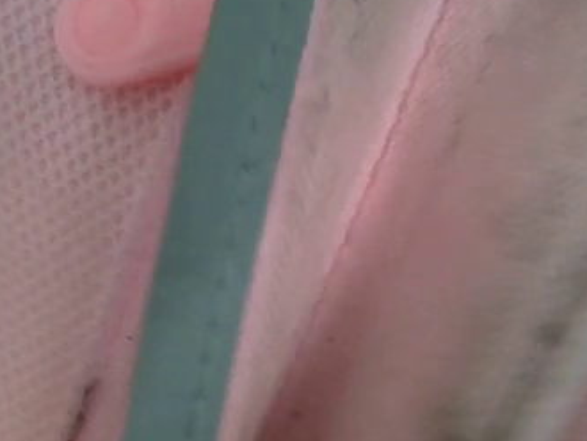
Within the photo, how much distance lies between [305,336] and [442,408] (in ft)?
0.062

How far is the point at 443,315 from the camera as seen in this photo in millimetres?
70

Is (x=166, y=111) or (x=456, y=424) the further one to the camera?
(x=166, y=111)

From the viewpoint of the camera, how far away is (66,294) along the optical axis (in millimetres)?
86

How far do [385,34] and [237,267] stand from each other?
0.107ft

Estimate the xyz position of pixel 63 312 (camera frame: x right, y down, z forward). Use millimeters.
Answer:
(-30, 12, 86)

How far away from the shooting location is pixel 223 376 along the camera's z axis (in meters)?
0.066

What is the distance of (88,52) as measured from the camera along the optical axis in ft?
0.272

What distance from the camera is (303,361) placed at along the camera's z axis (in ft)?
0.256

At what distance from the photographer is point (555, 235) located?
67 millimetres

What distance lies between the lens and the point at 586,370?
0.216ft

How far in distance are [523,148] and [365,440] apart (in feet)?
0.108

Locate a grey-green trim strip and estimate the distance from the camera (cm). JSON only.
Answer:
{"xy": [223, 230], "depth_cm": 6.6}

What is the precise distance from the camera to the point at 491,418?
0.064m

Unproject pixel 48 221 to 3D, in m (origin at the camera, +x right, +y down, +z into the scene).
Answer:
(-0.031, 0.000, 0.086)

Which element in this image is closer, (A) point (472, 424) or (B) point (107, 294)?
(A) point (472, 424)
